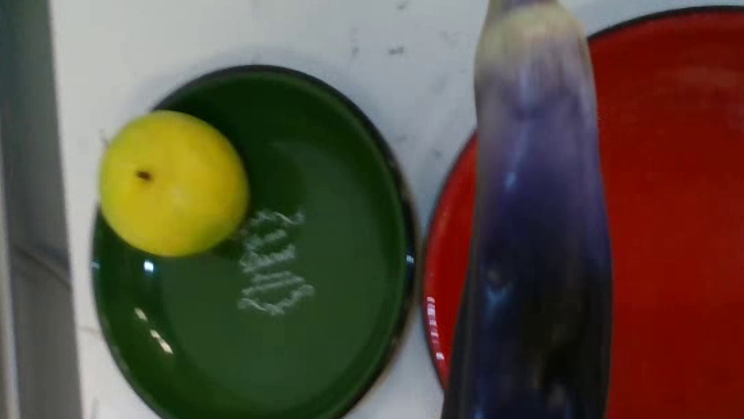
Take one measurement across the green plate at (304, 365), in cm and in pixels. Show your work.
True size ≈ 21.9 cm
Opposite edges: (167, 415), (349, 107)
Apparent size = sqrt((349 - 167)^2 + (415 - 107)^2) = 358 px
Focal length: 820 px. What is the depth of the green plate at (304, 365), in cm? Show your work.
Depth = focal length * true size / apparent size = 820 * 21.9 / 358 = 50.2 cm
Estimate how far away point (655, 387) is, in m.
0.41
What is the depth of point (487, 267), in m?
0.16
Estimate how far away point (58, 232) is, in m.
0.81
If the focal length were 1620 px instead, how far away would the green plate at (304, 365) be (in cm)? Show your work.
Depth = focal length * true size / apparent size = 1620 * 21.9 / 358 = 99.1 cm
